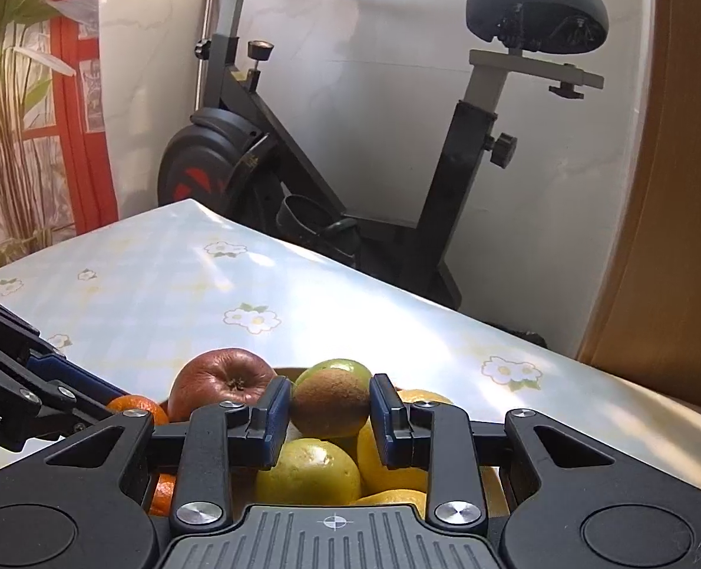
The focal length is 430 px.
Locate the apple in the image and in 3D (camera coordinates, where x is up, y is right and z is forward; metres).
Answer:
[222, 382], at (-0.044, -0.057, 0.189)

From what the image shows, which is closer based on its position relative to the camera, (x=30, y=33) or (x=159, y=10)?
(x=30, y=33)

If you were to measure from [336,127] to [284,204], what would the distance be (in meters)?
0.546

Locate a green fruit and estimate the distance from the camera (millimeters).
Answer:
(308, 471), 166 millimeters

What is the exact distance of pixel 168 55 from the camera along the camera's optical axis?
3.546ft

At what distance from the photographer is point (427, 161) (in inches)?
38.80

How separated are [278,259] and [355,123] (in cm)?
73.3

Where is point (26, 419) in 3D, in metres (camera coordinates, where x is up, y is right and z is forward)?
(-0.039, -0.092, 0.096)

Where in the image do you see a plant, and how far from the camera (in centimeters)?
[2, 65], 50.2 centimeters

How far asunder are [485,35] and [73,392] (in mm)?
601

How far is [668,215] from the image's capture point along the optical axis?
25.2 centimetres

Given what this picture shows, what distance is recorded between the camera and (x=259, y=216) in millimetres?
917

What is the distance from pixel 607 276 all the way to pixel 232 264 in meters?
0.340

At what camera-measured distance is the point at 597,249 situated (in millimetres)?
826

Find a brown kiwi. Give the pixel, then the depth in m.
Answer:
[328,403], 0.188 m

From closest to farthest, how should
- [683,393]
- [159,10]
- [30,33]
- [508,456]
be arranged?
[508,456], [683,393], [30,33], [159,10]

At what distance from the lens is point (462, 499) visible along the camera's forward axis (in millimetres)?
62

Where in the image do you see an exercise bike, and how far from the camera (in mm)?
(289, 146), 834 mm

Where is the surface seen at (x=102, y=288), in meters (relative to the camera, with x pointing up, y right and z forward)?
(-0.004, -0.232, 0.366)

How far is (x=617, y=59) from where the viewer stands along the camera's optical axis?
64.6cm

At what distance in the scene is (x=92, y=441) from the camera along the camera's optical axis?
0.073 metres

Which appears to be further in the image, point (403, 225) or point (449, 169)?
point (403, 225)
